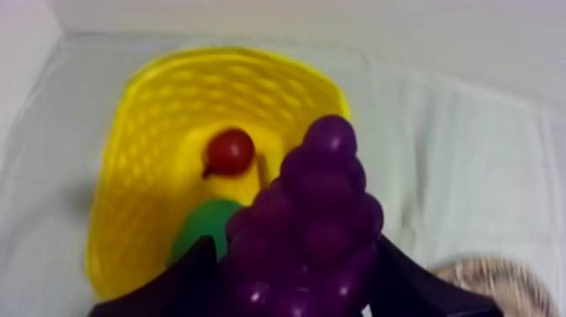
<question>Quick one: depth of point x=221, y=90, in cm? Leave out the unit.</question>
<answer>32.3</answer>
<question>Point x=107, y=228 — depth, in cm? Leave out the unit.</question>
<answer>21.9</answer>
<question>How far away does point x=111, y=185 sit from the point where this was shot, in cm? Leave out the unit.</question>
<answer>23.2</answer>
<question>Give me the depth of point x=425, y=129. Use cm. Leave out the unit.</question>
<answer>41.9</answer>
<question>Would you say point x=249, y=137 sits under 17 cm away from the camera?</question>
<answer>No.</answer>
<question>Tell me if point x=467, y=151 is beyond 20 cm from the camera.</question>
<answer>Yes.</answer>
